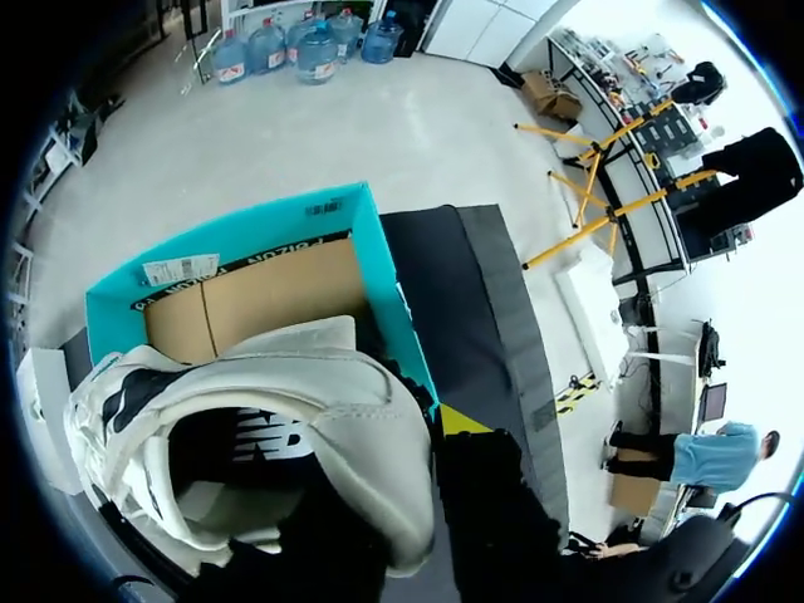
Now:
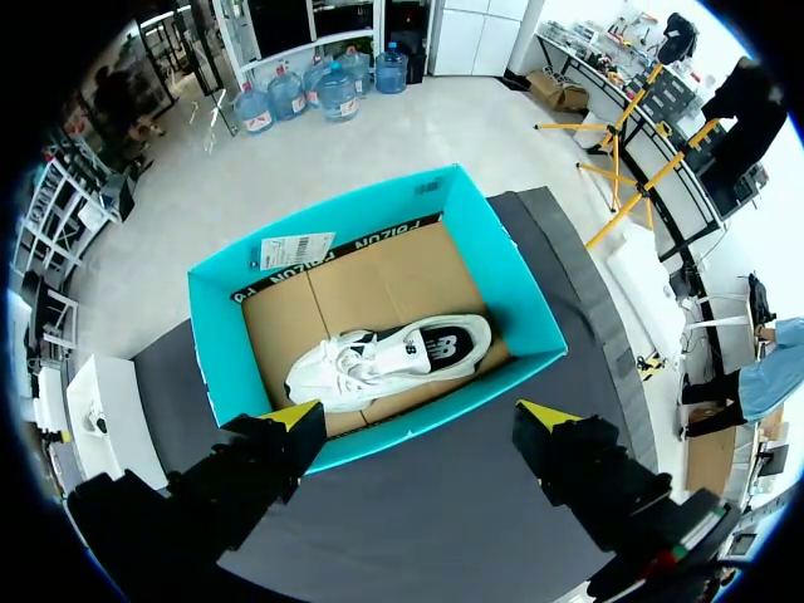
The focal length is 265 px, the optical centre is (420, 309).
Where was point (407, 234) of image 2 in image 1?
[308, 250]
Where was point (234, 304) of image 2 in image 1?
[134, 312]
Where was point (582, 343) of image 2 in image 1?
[494, 395]
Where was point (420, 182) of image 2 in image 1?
[314, 203]
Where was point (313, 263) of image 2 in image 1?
[205, 277]
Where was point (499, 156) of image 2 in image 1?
[468, 148]
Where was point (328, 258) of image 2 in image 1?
[220, 272]
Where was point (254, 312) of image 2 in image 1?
[153, 318]
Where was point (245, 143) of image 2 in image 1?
[215, 93]
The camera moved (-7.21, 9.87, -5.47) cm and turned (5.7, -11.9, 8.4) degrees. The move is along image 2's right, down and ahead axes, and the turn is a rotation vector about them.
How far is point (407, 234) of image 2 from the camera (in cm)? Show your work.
Same point in image 1: (308, 250)
Lens distortion: too large to triangulate
Estimated depth ≈ 44.9 cm
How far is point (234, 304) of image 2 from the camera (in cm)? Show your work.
Same point in image 1: (134, 312)
Lens distortion: too large to triangulate
Estimated depth ≈ 36.0 cm
